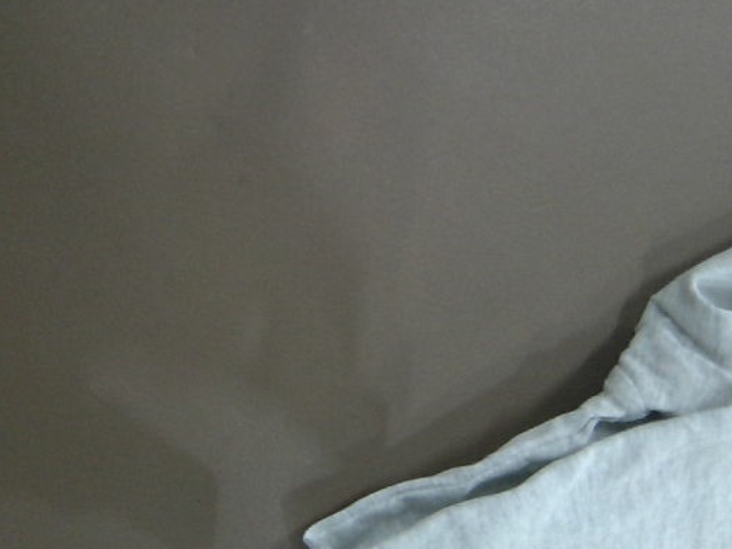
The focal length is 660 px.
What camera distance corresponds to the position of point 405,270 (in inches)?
7.03

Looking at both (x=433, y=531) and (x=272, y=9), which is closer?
(x=272, y=9)

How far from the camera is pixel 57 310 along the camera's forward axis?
5.82 inches

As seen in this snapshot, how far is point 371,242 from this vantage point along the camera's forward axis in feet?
0.57

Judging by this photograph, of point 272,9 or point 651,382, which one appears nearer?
point 272,9

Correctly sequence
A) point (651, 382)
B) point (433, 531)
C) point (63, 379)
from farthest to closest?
point (651, 382)
point (433, 531)
point (63, 379)

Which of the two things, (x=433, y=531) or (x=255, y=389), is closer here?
(x=255, y=389)

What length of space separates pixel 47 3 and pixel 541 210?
0.443ft

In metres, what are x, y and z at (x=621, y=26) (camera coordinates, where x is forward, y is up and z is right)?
(0.191, 0.071, 0.073)

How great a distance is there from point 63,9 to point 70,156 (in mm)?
31

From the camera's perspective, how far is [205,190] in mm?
156

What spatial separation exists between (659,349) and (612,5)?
106 millimetres

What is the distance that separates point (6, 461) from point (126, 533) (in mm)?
34

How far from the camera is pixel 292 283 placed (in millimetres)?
168

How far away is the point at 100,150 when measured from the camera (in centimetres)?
14.5

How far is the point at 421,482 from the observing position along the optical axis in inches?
7.49

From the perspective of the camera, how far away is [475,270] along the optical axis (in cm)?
18.7

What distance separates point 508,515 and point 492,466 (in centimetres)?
1.6

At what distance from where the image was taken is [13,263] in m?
0.14

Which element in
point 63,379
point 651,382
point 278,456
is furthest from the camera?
point 651,382

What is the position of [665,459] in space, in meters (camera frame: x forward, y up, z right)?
(0.220, -0.059, 0.096)

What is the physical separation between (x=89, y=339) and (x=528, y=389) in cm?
12.3

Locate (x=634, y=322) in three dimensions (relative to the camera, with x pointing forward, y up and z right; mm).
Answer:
(214, -15, 84)
